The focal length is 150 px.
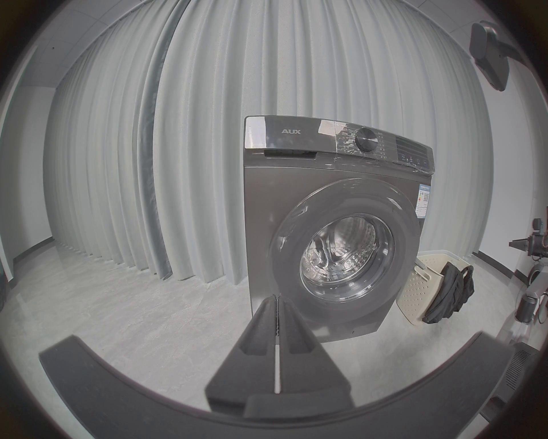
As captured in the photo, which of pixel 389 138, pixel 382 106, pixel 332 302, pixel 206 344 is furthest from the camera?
pixel 382 106

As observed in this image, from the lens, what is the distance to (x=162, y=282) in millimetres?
878

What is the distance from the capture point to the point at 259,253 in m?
0.402

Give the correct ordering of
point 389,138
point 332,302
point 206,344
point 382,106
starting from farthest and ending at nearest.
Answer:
point 382,106 > point 206,344 > point 332,302 > point 389,138

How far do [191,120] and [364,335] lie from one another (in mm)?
1434

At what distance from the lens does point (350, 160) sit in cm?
32.3

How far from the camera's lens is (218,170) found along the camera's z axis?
771 millimetres

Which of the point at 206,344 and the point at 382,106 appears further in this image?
the point at 382,106

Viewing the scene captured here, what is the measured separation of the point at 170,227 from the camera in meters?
0.818

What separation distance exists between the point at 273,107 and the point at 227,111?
25.2cm

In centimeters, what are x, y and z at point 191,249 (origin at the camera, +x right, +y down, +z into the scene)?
(-54.1, 19.7, 90.2)

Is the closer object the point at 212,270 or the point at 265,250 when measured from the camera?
the point at 265,250

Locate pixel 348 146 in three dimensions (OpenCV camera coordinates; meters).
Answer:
(0.179, -0.175, 0.311)

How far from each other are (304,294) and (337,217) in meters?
0.254

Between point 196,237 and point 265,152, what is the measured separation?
72.9 centimetres

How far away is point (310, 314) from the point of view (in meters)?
0.430

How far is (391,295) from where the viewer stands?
15.58 inches

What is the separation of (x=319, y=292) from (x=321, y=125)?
0.489m

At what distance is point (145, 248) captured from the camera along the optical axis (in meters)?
0.849

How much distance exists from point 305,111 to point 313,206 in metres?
0.657

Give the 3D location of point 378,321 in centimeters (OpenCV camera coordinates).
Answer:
(47.8, 46.3, 50.2)

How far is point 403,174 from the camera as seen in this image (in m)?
0.326

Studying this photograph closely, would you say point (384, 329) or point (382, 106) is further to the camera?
point (382, 106)
